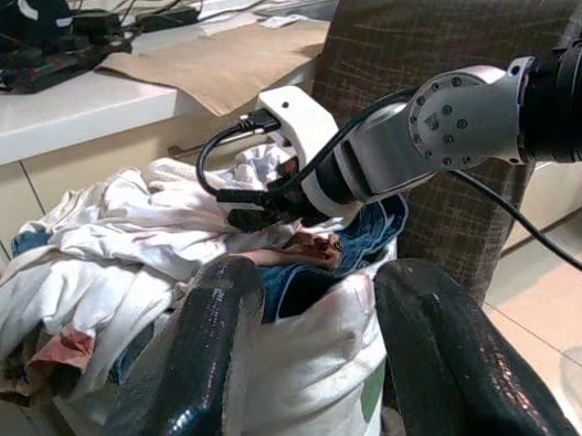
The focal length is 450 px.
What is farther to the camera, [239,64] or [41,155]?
[239,64]

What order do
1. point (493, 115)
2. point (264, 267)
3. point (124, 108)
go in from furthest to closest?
point (124, 108), point (264, 267), point (493, 115)

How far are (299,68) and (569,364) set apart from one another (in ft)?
3.273

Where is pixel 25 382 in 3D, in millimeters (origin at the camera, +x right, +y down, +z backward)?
(-218, 135, -352)

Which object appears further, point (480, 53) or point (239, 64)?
point (239, 64)

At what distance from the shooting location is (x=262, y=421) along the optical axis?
382 millimetres

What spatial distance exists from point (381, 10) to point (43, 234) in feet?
1.610

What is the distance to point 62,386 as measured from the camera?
0.328 m

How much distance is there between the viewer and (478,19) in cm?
49.7

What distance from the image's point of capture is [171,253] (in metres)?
0.355

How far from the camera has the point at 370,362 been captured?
42.9cm

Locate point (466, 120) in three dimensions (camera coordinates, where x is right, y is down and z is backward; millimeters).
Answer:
(99, -55, -257)

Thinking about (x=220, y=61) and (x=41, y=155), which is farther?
(x=220, y=61)

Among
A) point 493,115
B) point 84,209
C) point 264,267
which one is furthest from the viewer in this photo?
point 84,209

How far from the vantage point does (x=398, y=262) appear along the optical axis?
9.5cm

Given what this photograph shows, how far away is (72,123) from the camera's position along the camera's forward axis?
22.15 inches

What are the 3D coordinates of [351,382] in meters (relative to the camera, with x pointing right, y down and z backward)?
(0.057, 0.157, -0.420)

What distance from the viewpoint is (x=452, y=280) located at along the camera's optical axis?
0.272 ft

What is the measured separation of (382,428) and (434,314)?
566mm

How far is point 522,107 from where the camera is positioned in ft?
0.786

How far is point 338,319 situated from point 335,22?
0.456m

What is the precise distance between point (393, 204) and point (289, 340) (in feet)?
0.617

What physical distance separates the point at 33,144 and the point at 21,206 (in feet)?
0.300
